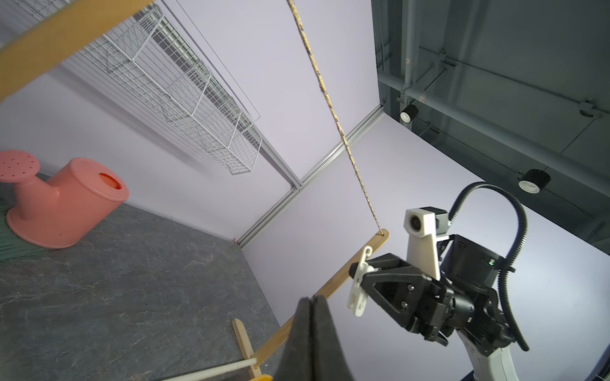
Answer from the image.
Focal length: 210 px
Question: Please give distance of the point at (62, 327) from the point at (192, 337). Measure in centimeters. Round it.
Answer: Estimated: 22 centimeters.

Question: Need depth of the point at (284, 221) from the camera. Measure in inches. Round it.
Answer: About 40 inches from the camera.

